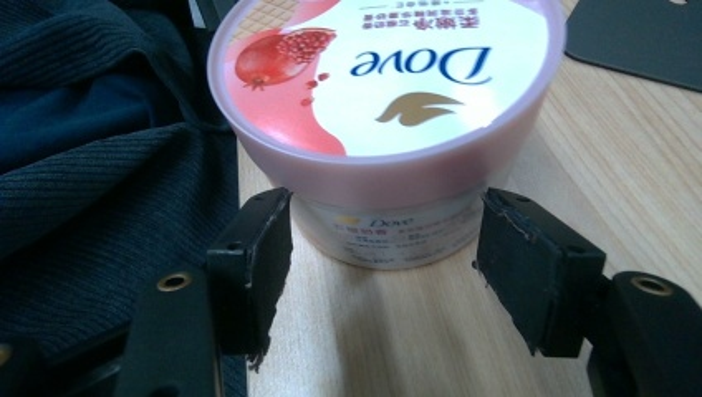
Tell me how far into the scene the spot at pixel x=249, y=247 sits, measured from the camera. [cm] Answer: Looks like 6.7 centimeters.
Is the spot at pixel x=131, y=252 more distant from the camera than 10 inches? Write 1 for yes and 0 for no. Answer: 0
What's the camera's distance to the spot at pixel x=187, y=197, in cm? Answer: Around 19.5 centimeters.
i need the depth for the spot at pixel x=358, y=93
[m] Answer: It's roughly 0.090 meters from the lens.
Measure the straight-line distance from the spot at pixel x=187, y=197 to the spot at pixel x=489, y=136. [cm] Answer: ~16.6 centimeters
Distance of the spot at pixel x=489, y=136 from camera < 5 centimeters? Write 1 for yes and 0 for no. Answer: 0
